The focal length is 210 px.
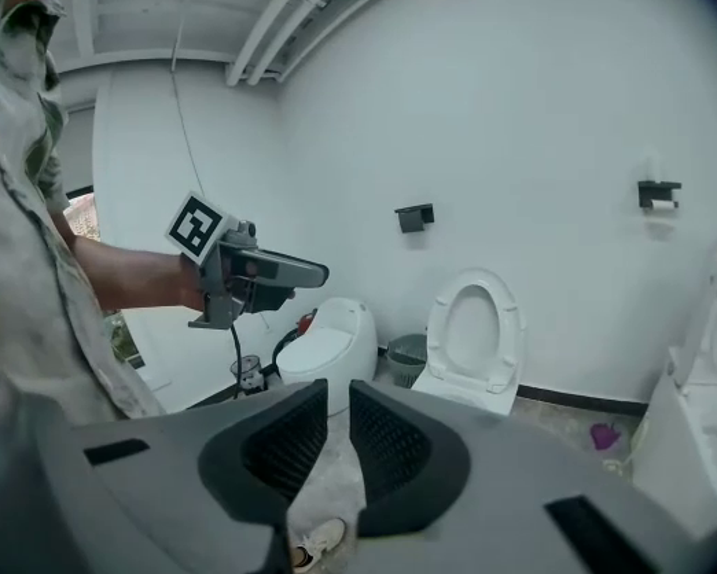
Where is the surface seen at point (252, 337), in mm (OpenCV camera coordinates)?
(-967, 468, 1730)

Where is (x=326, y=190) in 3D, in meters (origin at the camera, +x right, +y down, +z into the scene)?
(-0.265, -0.824, 1.645)

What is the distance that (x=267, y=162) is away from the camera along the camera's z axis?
171.5 centimetres

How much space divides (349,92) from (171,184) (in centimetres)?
157.4

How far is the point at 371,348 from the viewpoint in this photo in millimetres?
1436

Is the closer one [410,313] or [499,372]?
[499,372]

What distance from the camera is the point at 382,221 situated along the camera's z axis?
1402mm

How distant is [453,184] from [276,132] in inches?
72.80

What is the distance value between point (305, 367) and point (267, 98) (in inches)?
102.72

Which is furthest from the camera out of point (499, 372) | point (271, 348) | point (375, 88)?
point (271, 348)

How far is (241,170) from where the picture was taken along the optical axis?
1.557 metres

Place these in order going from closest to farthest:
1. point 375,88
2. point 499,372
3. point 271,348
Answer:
point 499,372
point 375,88
point 271,348

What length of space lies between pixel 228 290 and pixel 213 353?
5.783 feet

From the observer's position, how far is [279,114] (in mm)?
1715

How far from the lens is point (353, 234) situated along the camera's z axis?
63.13 inches

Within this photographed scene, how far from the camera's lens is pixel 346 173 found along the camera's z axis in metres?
1.457

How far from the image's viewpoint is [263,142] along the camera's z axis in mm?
1657

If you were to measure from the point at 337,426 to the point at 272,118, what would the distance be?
2.820 m

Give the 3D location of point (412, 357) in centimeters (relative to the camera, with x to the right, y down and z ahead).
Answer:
(38.7, 49.9, 142.3)

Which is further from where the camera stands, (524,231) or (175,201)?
(175,201)

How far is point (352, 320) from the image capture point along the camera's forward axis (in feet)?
4.696

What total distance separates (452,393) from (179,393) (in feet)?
6.519

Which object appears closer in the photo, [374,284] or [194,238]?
[194,238]
